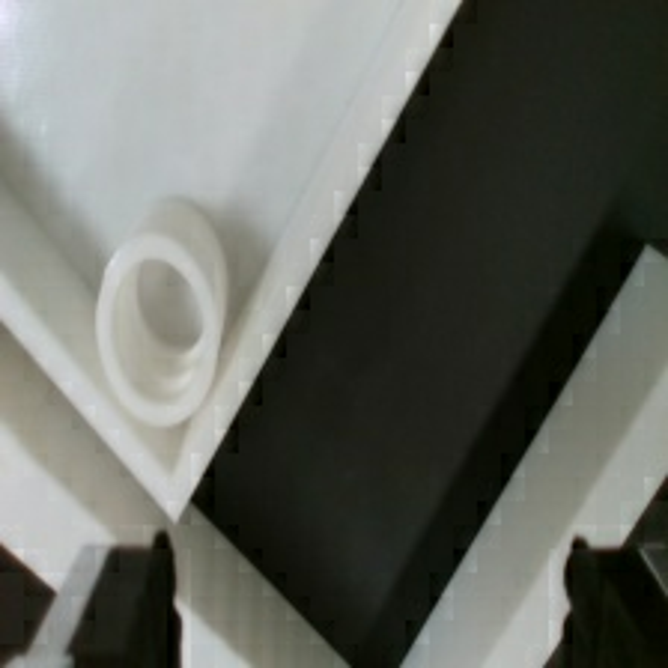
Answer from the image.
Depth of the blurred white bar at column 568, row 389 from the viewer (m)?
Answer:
0.18 metres.
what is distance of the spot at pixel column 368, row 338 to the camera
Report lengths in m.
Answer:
0.17 metres.
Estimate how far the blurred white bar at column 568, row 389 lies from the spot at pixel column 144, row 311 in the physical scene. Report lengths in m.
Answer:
0.16 metres.
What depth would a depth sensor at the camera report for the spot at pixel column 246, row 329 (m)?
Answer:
0.14 metres.
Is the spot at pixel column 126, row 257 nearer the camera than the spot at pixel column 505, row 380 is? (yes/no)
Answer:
Yes.
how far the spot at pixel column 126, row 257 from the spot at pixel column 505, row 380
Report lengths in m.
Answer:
0.13 metres.
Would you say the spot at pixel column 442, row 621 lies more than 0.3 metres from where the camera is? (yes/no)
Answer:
No.
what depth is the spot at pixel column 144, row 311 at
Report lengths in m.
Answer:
0.15 metres.
